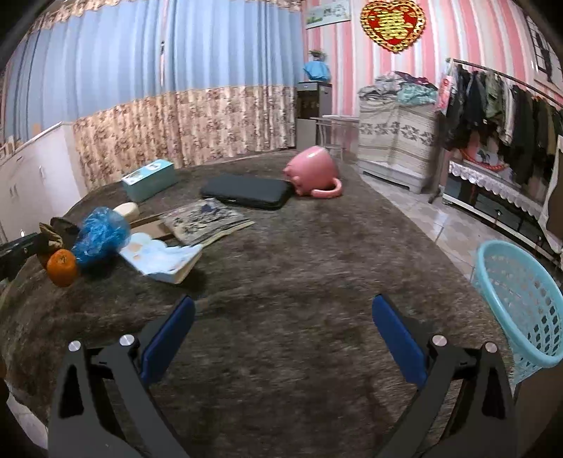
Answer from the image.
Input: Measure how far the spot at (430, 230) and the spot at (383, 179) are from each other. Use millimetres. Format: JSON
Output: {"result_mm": 923}
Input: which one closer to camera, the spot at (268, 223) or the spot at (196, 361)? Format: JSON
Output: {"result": "spot at (196, 361)"}
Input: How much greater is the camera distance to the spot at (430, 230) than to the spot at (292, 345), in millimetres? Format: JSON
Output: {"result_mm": 1038}
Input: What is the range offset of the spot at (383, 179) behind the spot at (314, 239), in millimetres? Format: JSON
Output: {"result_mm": 1697}
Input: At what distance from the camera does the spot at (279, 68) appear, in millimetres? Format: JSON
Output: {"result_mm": 2279}
